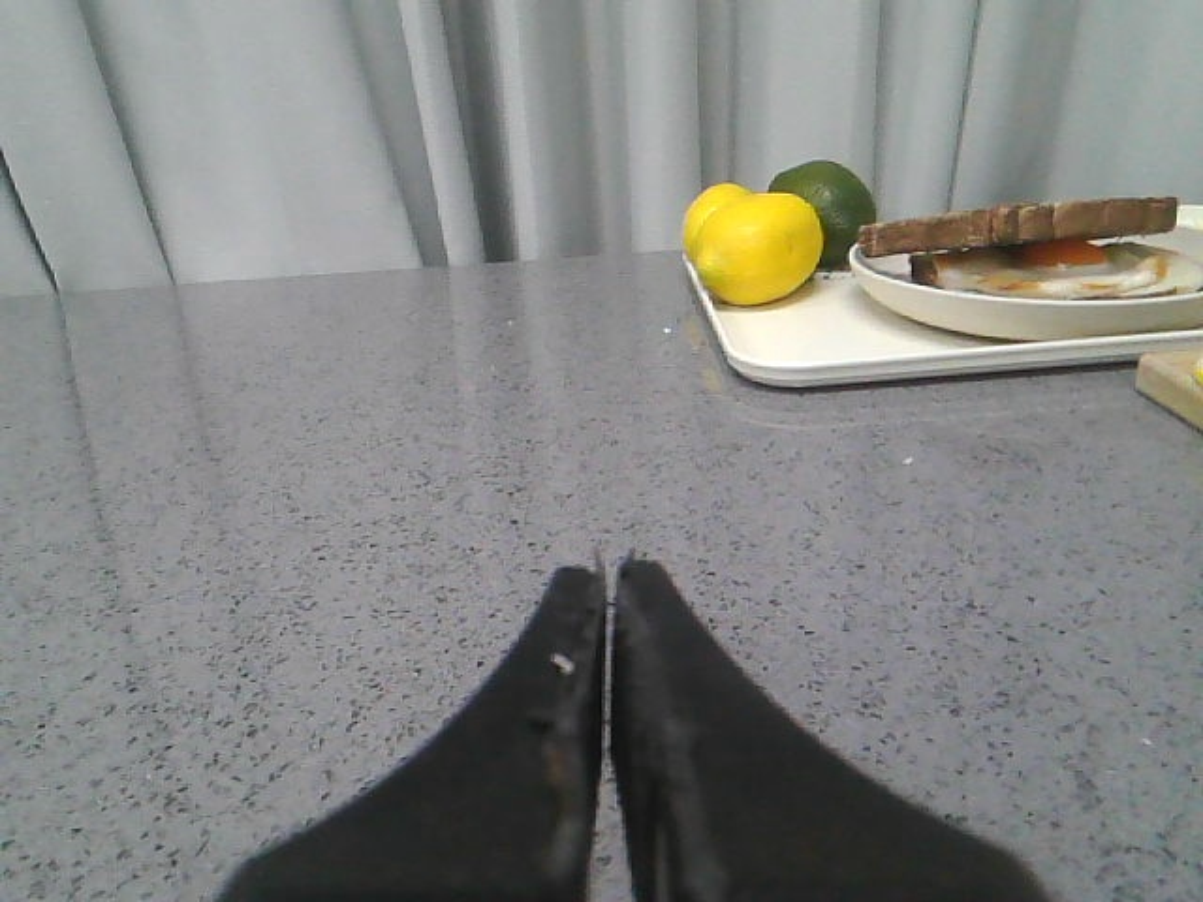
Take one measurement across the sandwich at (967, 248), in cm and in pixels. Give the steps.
Physical size ≈ 16.0 cm
Opposite edges: (859, 248), (1166, 248)
Size in pixels = 1166 − 859 = 307 px
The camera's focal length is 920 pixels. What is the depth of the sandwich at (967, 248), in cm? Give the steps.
Depth = focal length × physical size ÷ size in pixels = 920 × 16.0 ÷ 307 = 47.9 cm
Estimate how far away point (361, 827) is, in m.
0.064
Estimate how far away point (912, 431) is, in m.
0.370
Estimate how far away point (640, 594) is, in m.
0.108
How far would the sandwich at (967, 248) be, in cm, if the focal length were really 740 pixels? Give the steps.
Depth = focal length × physical size ÷ size in pixels = 740 × 16.0 ÷ 307 = 38.6 cm
